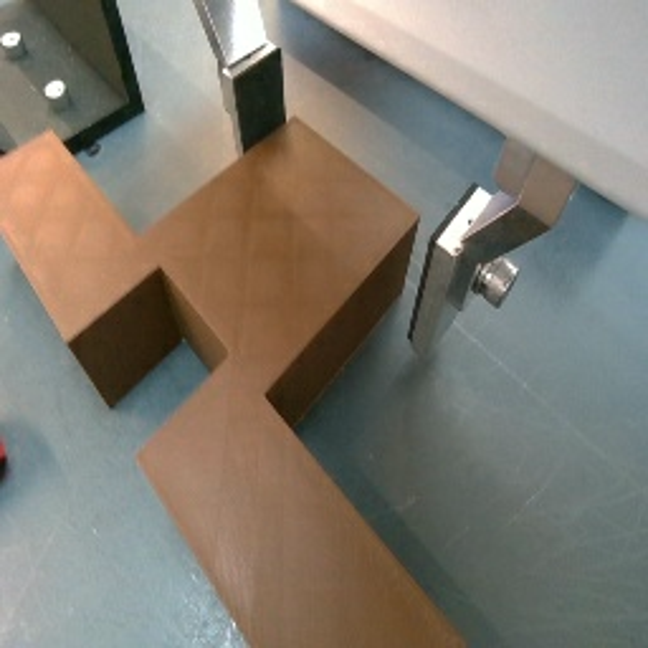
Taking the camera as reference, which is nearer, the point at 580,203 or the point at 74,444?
the point at 74,444

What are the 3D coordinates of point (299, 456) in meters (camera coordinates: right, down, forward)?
(-0.004, 0.024, 0.093)

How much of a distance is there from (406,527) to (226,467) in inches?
2.25

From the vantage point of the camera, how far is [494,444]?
0.421 feet

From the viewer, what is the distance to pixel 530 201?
9.0 centimetres

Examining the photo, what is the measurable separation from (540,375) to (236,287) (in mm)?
108

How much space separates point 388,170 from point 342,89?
5.5cm

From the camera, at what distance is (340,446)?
5.00 inches

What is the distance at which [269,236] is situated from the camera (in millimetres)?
125

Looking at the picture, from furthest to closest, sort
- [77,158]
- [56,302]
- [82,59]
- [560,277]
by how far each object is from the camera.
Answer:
[82,59], [77,158], [560,277], [56,302]

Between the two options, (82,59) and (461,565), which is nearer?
(461,565)

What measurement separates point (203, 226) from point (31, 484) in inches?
3.12

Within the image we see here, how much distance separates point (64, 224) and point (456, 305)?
0.417ft

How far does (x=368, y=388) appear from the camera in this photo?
136mm

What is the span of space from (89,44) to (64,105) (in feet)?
0.09

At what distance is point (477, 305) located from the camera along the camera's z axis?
0.15 meters

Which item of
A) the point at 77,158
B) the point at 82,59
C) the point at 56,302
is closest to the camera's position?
the point at 56,302

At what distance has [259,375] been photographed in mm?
103

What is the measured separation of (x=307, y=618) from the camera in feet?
0.26

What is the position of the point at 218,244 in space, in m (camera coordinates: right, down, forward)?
(-0.030, -0.019, 0.123)

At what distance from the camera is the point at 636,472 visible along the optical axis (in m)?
0.12

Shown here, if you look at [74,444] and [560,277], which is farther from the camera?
[560,277]

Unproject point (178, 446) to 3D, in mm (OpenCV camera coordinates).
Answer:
(-33, 22, 94)
